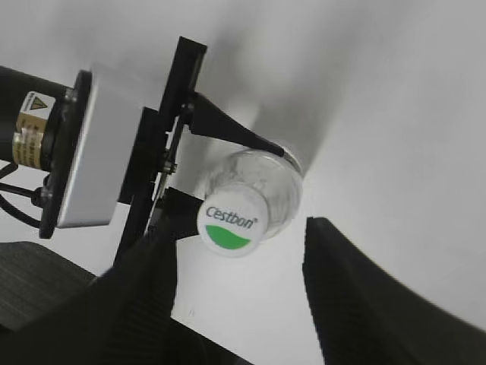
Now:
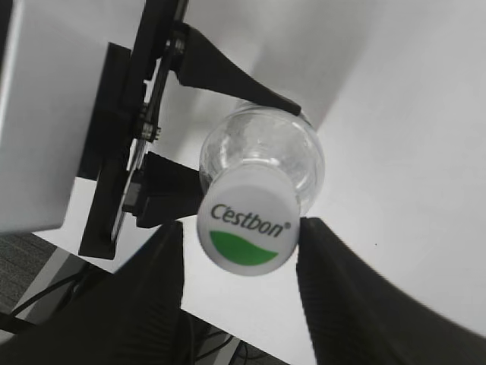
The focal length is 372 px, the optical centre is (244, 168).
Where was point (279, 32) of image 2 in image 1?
[272, 95]
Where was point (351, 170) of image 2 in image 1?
[336, 204]
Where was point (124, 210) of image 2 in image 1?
[149, 229]
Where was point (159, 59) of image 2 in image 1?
[177, 117]
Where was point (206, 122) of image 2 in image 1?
[217, 166]
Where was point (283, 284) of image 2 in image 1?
[284, 307]
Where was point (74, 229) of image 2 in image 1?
[107, 257]
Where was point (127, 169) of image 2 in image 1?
[152, 199]
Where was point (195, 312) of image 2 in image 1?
[207, 335]
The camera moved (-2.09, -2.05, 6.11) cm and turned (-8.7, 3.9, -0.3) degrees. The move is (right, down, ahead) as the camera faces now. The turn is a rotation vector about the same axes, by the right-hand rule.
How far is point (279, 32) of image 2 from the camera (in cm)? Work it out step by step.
Match in image 1: (272, 95)
Lens distortion: small
With the camera's turn undone = (272, 95) rotated by (8.7, -3.9, 0.3) degrees = (248, 34)
Disparity in x = 248 − 279 = -31 px
Pixels from centre = 248 − 244 = 4 px
Depth = (focal length × move right − pixels from centre × move ahead) ÷ disparity = (372 × (-2.09) − 4 × 6.11) ÷ (-31) = (-777.48 − 24.44) ÷ (-31) = -801.92 ÷ (-31) = 25.9 cm
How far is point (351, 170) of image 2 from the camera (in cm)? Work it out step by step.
Match in image 1: (336, 204)
Lens distortion: small
With the camera's turn undone = (336, 204) rotated by (8.7, -3.9, 0.3) degrees = (309, 148)
Disparity in x = 309 − 351 = -42 px
Pixels from centre = 309 − 244 = 65 px
Depth = (focal length × move right − pixels from centre × move ahead) ÷ disparity = (372 × (-2.09) − 65 × 6.11) ÷ (-42) = (-777.48 − 397.15) ÷ (-42) = -1174.63 ÷ (-42) = 28.0 cm
